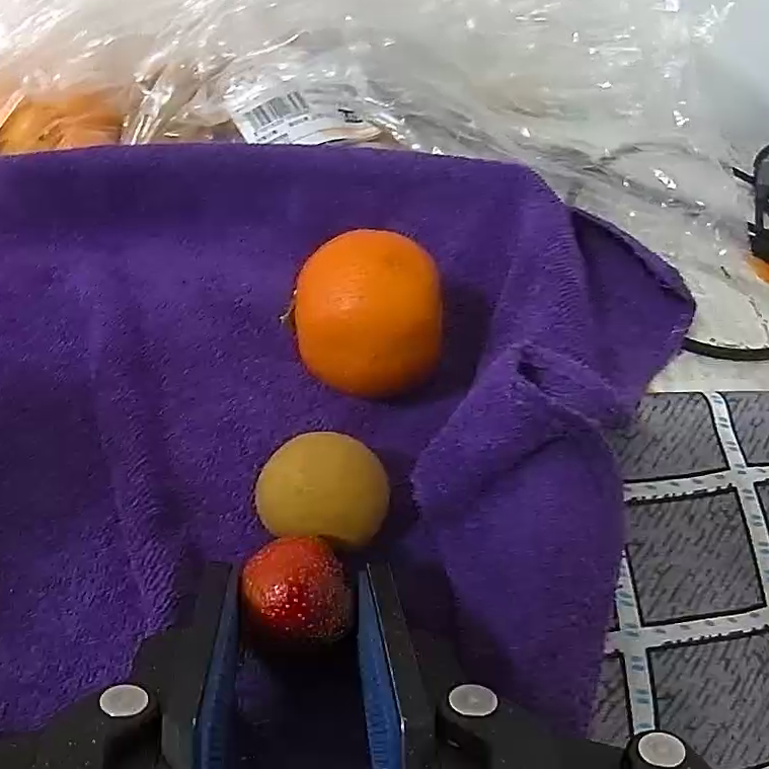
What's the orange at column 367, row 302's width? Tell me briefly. The orange at column 367, row 302: about 1.4 inches.
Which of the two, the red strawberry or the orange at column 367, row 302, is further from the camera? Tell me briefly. The orange, I'd say.
